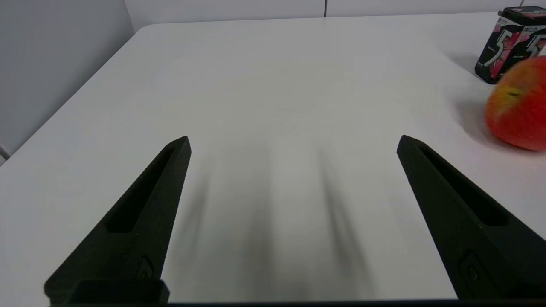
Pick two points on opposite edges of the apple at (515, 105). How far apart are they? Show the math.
True span ~ 7.7 cm
Edges: (515, 65), (515, 146)
Apparent span = 146 - 65 = 81 px
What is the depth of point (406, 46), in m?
0.45
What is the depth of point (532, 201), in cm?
21.9
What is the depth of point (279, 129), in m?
0.30
